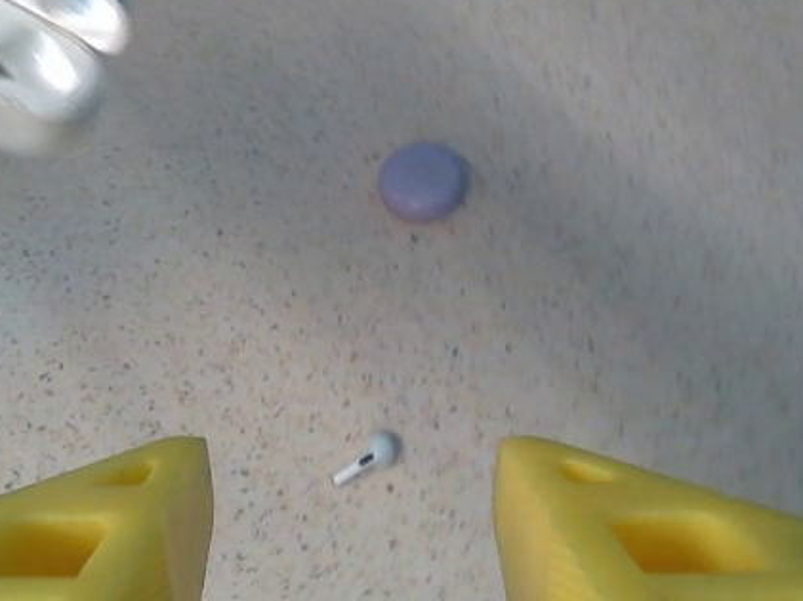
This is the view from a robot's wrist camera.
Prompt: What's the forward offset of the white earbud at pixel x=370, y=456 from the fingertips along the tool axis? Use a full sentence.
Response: Measured along the approach axis, the fingertips are short of the white earbud at pixel x=370, y=456 by 7 inches.

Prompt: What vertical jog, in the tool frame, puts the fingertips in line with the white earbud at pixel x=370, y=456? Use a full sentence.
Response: The up/down move of the end effector in its own frame that lines it up with the white earbud at pixel x=370, y=456 is 7 inches down.

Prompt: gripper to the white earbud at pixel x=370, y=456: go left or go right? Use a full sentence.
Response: From the hand's current position, the white earbud at pixel x=370, y=456 is to the right.

